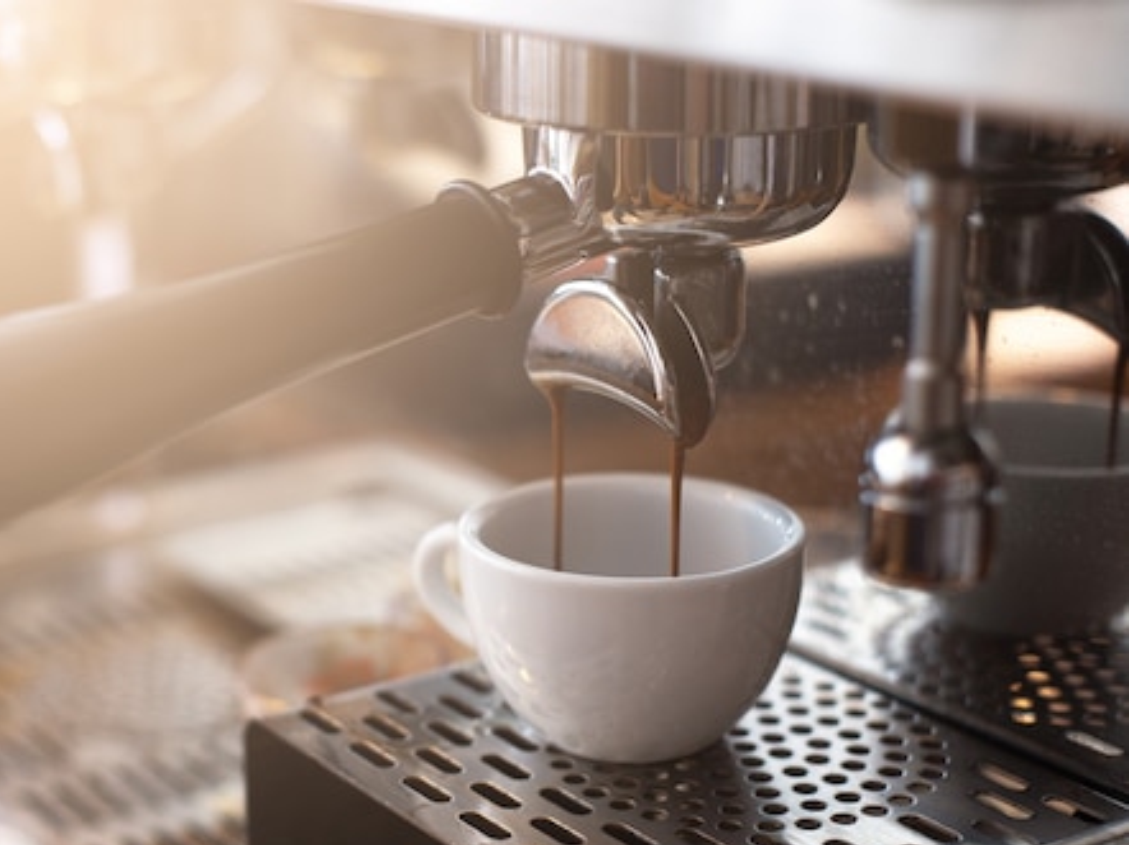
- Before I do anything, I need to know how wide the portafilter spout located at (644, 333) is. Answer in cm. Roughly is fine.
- Roughly 5 cm.
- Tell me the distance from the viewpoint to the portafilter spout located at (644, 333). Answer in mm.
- 665 mm.
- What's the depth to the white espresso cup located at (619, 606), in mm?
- Approximately 685 mm.
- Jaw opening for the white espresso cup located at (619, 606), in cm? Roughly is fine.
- Something like 6 cm.
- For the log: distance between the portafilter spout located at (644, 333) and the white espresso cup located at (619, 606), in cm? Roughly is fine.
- approx 6 cm
